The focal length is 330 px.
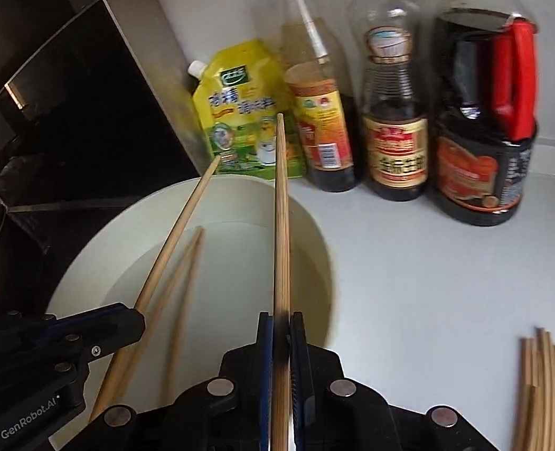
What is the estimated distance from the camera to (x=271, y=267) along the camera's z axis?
289 millimetres

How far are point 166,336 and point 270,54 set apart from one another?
0.310 meters

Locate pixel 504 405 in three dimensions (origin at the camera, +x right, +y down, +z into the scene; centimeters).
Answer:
(16.7, 12.8, 16.7)

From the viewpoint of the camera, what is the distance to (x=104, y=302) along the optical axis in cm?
32.3

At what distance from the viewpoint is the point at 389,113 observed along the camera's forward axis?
26.2 centimetres

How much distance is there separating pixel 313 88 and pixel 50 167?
533mm

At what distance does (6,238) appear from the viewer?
29.5 cm

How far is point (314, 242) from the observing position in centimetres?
25.4

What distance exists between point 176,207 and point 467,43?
313mm

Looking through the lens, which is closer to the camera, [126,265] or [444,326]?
[444,326]

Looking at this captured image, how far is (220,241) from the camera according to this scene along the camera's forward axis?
1.079 ft

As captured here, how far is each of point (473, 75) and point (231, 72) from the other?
0.877 ft

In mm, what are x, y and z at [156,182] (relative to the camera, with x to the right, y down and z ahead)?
(-173, -63, 441)

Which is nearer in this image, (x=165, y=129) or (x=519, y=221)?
(x=519, y=221)

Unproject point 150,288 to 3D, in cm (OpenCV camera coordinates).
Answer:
(-7.2, 3.5, 17.2)

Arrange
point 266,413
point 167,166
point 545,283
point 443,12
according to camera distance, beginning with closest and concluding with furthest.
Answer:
point 266,413 < point 443,12 < point 545,283 < point 167,166

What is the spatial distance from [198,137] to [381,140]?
0.767 ft

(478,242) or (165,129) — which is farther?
(165,129)

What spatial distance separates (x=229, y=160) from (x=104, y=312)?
0.300 m

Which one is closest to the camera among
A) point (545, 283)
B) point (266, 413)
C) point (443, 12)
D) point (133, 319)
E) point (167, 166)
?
point (266, 413)

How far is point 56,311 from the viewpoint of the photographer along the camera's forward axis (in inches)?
10.67

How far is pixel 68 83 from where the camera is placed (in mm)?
336

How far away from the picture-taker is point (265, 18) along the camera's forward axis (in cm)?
30.1
